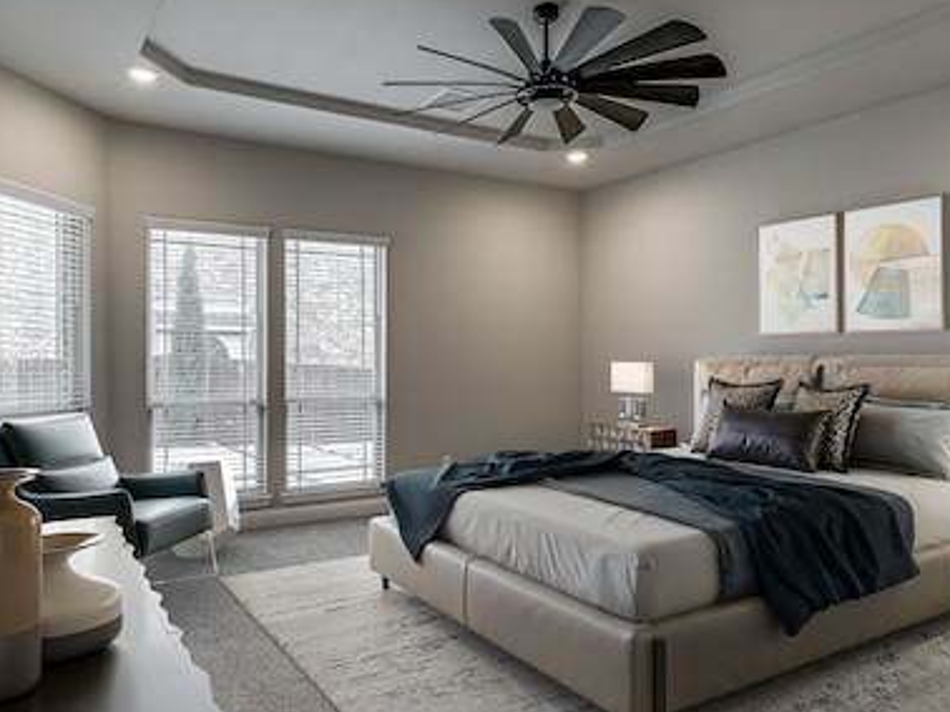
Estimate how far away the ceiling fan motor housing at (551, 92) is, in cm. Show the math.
Opposite edges: (517, 96), (575, 90)
Real span ≈ 27.8 cm
Apparent span = √((575 - 517)² + (96 - 90)²) = 58 px
Focal length ≈ 720 px
Depth = focal length × real span / apparent span = 720 × 27.8 / 58 = 345.1 cm
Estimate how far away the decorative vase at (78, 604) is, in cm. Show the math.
Opposite edges: (82, 529), (82, 656)
Real span ≈ 22.8 cm
Apparent span = 656 - 529 = 127 px
Depth = focal length × real span / apparent span = 720 × 22.8 / 127 = 129.3 cm
